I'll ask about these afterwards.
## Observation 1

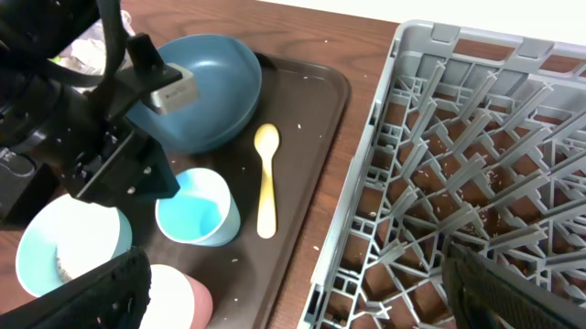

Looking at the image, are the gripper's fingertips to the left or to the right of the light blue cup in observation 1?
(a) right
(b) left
a
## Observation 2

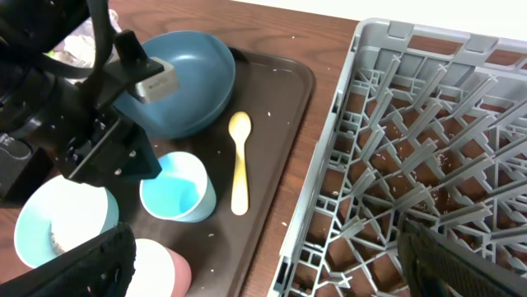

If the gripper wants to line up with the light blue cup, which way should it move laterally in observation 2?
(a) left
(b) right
a
